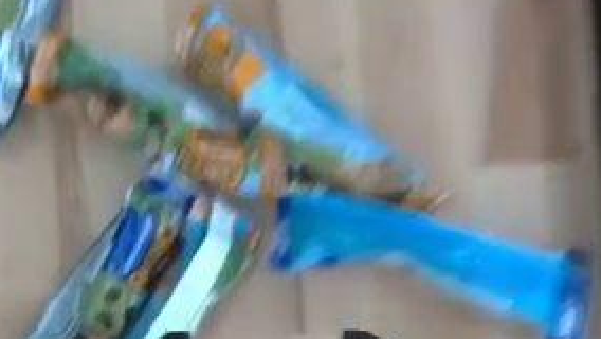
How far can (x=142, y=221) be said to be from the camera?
0.283 metres

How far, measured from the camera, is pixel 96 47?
1.065 feet

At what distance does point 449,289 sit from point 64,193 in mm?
176

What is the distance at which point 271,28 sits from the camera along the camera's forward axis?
32.3 centimetres

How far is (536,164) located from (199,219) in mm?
144

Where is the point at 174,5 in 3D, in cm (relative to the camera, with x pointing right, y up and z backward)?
(-5.9, 7.6, -32.7)

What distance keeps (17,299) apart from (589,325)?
250mm

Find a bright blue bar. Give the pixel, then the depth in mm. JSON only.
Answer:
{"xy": [441, 253], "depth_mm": 275}

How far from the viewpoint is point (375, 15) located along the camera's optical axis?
12.66 inches

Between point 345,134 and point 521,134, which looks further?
point 521,134

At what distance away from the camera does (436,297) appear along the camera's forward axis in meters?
0.299

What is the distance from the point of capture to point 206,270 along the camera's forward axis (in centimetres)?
27.6

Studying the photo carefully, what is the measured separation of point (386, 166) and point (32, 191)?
0.163 meters

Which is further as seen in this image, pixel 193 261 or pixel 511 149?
pixel 511 149

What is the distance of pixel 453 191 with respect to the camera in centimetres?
30.6

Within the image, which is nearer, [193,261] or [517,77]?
[193,261]

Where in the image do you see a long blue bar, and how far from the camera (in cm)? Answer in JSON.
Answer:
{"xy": [17, 3], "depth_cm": 30.8}

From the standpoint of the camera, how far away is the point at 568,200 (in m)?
0.303

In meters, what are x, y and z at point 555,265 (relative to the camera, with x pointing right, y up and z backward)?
(0.100, -0.039, -0.285)
